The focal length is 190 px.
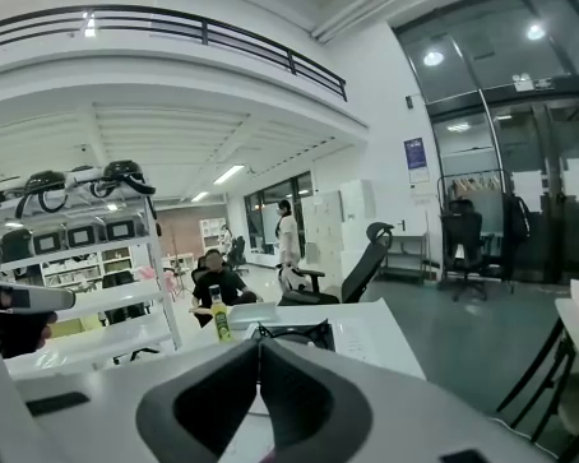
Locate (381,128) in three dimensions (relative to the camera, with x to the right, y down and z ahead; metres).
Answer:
(1.574, -1.729, 2.968)

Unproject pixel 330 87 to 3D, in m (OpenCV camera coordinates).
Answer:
(0.772, -2.480, 2.954)

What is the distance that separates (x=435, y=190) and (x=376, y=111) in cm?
162.5

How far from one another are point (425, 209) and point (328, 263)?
1.854 meters

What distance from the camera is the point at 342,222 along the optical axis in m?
3.357

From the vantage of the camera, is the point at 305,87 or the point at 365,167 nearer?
the point at 305,87

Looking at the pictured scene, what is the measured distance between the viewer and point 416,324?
5.531 feet

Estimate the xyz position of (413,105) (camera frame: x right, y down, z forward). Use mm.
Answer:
(1973, -1964, 2534)

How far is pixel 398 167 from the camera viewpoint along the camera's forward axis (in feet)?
9.461

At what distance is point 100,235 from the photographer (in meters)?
1.058

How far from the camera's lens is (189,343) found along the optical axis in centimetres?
54.7

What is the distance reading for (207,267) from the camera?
2.047 m

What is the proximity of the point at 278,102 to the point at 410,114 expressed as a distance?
216.5 centimetres

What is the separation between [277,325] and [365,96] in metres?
3.971

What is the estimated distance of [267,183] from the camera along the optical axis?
17.724ft

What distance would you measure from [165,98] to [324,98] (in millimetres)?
1913

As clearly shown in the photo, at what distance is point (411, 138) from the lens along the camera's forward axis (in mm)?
2669

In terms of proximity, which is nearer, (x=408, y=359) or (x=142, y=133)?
(x=408, y=359)

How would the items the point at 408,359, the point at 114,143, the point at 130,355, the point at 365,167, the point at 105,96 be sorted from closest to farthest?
1. the point at 408,359
2. the point at 105,96
3. the point at 130,355
4. the point at 114,143
5. the point at 365,167

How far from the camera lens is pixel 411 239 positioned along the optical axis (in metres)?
2.753

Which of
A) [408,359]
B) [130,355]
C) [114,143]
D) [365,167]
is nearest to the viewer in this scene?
[408,359]

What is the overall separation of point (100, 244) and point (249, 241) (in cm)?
509.6

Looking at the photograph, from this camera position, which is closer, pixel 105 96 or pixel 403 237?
pixel 105 96
